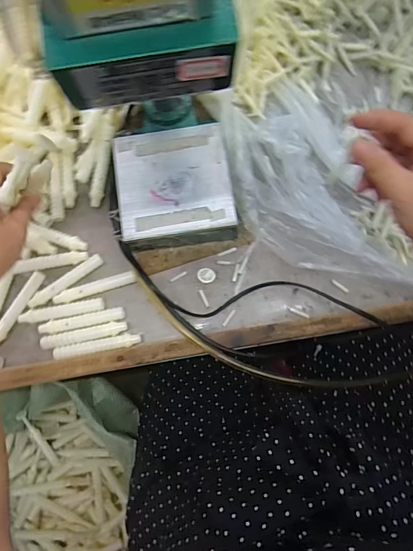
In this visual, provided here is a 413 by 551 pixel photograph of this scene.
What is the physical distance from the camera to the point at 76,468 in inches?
27.30

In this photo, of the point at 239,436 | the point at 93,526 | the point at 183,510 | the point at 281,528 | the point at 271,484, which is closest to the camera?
the point at 281,528

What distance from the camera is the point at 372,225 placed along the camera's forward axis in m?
0.428

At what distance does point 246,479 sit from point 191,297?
191 mm

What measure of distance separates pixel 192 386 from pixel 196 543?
0.637 ft

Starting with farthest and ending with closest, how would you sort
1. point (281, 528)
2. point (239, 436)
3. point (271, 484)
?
point (239, 436) → point (271, 484) → point (281, 528)

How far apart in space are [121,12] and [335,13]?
0.439m

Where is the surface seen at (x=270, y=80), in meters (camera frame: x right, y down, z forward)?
(0.077, -0.236, 0.465)

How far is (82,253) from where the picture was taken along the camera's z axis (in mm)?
440

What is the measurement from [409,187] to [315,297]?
6.94 inches

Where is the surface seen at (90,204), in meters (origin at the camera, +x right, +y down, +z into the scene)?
(-0.138, -0.084, 0.458)

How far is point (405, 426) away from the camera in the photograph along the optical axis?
44.5 cm

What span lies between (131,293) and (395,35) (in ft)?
1.480

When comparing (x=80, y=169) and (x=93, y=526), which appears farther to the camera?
(x=93, y=526)

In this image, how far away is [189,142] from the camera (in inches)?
16.81

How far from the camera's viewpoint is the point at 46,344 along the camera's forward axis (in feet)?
1.374

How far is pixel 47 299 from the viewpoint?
431 mm

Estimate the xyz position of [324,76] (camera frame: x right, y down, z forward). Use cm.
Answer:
(14.7, -24.9, 47.9)

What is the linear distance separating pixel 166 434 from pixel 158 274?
0.204 metres

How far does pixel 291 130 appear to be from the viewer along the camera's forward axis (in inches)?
17.01

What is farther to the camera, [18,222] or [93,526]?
[93,526]

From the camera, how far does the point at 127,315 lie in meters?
0.436
